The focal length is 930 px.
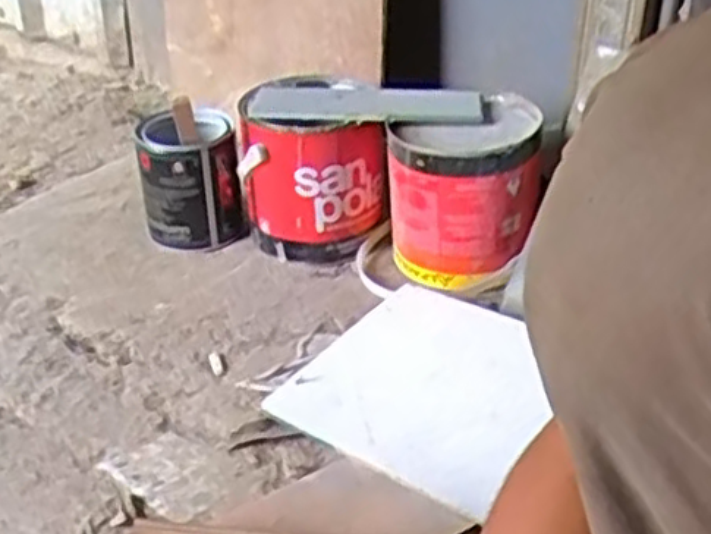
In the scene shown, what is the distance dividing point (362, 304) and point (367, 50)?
348mm

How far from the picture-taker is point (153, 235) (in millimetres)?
1037

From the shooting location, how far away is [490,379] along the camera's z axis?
778 mm

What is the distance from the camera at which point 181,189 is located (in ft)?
3.310

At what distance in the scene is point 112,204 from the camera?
1142 mm

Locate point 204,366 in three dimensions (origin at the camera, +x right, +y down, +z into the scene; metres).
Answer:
(-0.139, 0.091, 0.859)

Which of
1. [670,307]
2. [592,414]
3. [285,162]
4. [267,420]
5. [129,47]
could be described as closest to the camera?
[670,307]

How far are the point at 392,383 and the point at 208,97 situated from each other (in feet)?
2.224

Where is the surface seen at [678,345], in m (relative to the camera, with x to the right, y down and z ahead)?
(0.070, 0.017, 0.203)

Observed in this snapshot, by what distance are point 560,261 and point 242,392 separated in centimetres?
62.7

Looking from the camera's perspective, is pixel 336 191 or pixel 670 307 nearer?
pixel 670 307

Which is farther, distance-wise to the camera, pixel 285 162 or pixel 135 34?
pixel 135 34

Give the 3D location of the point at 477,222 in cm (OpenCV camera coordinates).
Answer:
(12.0, -4.4, 92.1)

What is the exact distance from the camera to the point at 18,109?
1.529 meters

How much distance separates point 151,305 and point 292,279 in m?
0.151

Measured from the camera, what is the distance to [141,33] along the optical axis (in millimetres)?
1788

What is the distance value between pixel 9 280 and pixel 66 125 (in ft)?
1.848

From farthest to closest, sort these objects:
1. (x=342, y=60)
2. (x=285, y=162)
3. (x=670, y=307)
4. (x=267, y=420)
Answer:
(x=342, y=60)
(x=285, y=162)
(x=267, y=420)
(x=670, y=307)

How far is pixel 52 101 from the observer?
1.563 metres

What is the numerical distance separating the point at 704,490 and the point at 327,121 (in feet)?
2.562

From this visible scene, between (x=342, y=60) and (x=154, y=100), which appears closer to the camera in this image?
(x=342, y=60)

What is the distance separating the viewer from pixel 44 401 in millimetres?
812

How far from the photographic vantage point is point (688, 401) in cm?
20.9
